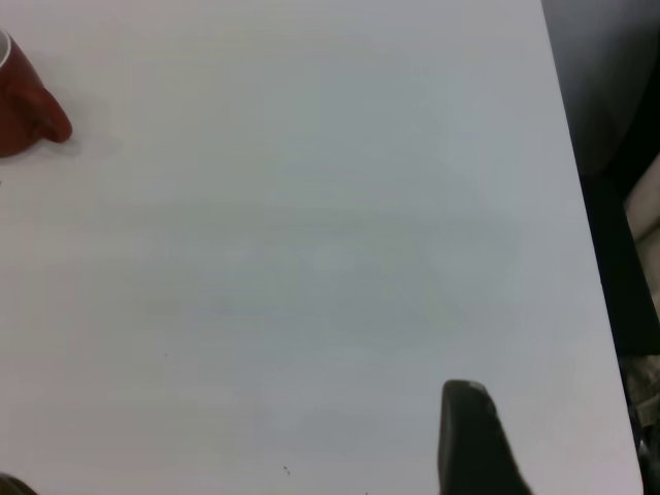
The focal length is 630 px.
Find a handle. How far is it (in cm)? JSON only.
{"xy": [54, 126], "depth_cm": 54.7}
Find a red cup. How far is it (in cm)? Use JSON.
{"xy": [31, 113], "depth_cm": 53.4}
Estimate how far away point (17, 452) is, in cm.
44.6
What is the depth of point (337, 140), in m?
0.59
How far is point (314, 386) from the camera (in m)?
0.48
